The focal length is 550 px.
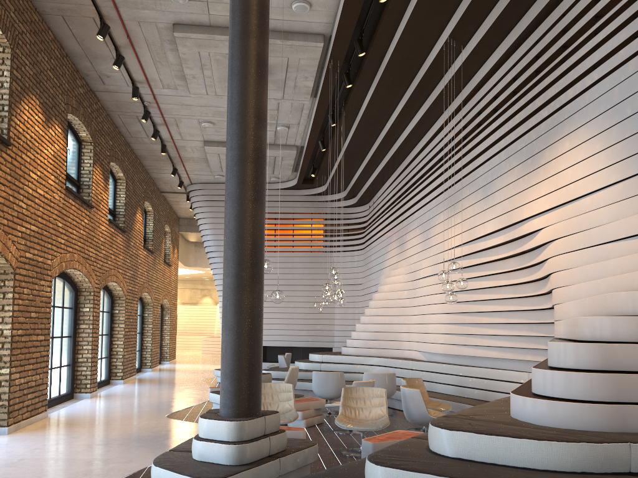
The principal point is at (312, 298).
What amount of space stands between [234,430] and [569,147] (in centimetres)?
447

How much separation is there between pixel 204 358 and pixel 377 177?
14943 millimetres

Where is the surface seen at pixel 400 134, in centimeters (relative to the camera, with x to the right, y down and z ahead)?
(185, -344, 1149)

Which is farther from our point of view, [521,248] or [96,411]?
[96,411]

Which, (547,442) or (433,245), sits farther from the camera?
(433,245)

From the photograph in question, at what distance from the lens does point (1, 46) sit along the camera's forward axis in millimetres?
7279

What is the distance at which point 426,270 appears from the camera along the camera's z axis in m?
10.5

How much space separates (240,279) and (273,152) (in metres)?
9.93

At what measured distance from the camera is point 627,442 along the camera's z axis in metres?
2.99

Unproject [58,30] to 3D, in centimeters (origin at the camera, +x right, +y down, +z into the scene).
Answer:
(-402, -424, 867)

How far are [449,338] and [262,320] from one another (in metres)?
5.43

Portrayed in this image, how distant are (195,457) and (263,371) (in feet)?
24.7

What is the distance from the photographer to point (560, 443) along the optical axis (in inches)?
118

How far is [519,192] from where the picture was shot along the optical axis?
6878mm

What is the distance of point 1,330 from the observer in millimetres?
7482

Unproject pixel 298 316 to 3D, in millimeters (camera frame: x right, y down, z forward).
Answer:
(-444, 580, 17579)

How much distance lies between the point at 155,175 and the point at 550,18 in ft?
43.0

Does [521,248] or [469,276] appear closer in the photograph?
[521,248]

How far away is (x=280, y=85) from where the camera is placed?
33.5 feet

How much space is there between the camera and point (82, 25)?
8.54 m

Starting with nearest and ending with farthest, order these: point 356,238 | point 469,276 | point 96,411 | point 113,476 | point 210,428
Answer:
1. point 210,428
2. point 113,476
3. point 469,276
4. point 96,411
5. point 356,238

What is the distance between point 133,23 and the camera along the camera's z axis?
8463mm

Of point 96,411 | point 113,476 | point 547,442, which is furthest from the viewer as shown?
point 96,411
